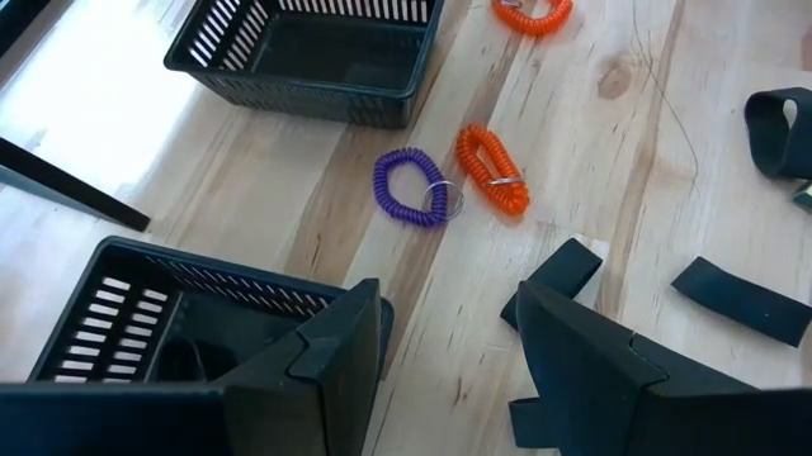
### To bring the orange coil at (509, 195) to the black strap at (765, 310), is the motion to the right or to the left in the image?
right

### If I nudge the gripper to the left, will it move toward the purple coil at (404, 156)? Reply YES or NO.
YES

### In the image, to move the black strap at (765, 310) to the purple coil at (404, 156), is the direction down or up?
up

